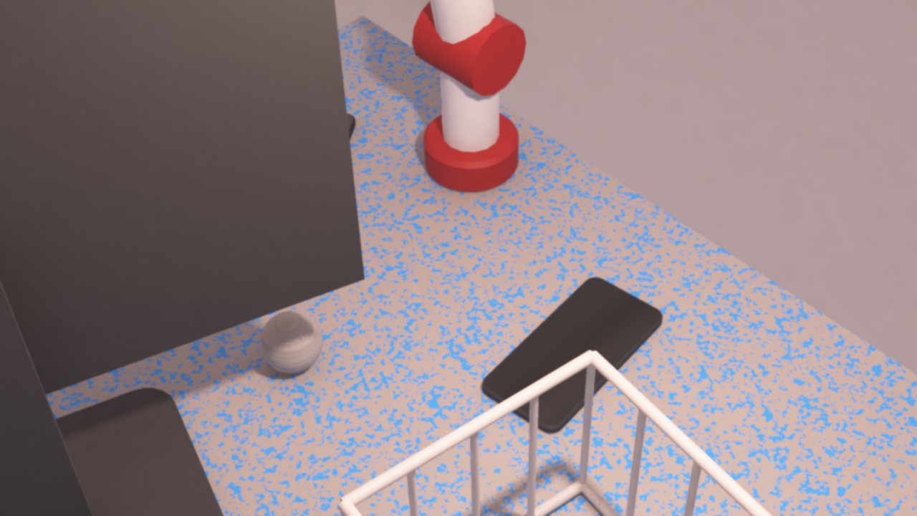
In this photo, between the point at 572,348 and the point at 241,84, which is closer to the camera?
the point at 241,84

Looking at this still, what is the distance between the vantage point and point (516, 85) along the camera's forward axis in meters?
2.455

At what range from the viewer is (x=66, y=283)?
78.0 cm

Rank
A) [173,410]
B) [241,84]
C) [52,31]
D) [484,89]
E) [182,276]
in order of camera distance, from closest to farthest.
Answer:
[52,31] → [241,84] → [182,276] → [173,410] → [484,89]

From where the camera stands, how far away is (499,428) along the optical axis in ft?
3.185

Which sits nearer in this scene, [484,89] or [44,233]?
[44,233]

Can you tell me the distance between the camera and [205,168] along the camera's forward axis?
0.771 metres

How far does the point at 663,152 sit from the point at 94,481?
155.1cm

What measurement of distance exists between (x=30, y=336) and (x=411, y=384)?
0.311 metres

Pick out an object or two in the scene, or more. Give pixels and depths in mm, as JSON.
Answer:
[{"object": "ball", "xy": [291, 341], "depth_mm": 980}]

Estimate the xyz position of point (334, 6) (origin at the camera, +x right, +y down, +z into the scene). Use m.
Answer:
(-0.071, -0.143, 0.738)

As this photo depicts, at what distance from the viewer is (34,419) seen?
0.804 m

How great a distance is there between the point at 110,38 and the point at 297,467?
38.3 centimetres

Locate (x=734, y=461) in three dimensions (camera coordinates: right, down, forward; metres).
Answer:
(0.201, 0.149, 0.944)

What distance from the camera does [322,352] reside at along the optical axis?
102.8 centimetres

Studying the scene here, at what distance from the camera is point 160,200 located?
0.772m

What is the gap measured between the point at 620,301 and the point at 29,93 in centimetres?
52.4

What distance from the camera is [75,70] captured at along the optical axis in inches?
27.14
